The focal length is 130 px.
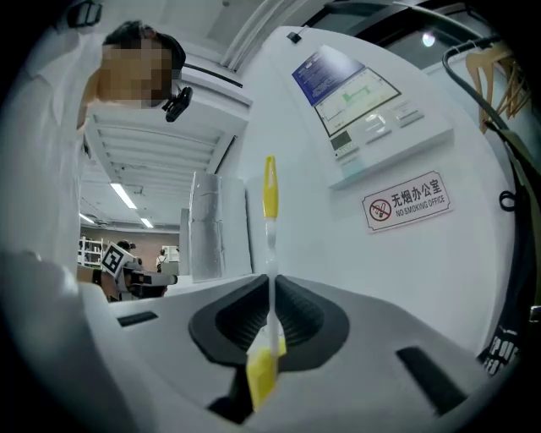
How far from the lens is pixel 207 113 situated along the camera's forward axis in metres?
0.951

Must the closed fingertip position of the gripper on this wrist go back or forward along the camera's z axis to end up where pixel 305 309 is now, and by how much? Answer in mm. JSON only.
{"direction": "back", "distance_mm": 38}

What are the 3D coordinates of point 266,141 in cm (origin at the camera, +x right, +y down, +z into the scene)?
(-3.8, -50.2, 83.0)

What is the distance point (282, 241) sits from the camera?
2.035 feet

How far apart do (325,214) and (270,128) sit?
73.3 centimetres

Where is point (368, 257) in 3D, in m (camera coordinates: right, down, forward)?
(0.295, 0.137, 0.325)

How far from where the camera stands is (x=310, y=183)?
0.528 metres

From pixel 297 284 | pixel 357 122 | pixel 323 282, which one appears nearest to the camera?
pixel 297 284

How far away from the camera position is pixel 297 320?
0.074 m

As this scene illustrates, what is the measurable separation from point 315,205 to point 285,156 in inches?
13.72

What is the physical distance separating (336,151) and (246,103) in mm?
1367

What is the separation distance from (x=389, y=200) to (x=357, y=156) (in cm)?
16.4

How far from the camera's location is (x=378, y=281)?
28.6 cm

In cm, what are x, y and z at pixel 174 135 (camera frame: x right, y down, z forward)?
(-128.7, -101.9, 128.9)

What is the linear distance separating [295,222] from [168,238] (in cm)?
581.7

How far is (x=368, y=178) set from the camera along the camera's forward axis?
0.345 meters

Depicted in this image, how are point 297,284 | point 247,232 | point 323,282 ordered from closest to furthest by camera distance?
point 297,284 → point 323,282 → point 247,232

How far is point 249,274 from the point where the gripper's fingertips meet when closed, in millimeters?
742

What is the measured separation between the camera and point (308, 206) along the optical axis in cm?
52.5

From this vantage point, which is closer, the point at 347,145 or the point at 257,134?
the point at 347,145

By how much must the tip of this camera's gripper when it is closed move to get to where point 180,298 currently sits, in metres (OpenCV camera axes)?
(-0.048, -0.002, -0.049)

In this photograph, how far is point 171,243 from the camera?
4332 mm

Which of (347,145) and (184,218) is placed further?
(184,218)

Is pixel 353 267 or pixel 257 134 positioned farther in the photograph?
pixel 257 134

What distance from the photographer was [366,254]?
331mm

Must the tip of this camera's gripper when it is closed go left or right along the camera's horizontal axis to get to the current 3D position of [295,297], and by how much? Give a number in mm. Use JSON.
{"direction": "right", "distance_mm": 23}

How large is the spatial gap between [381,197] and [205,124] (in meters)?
1.513
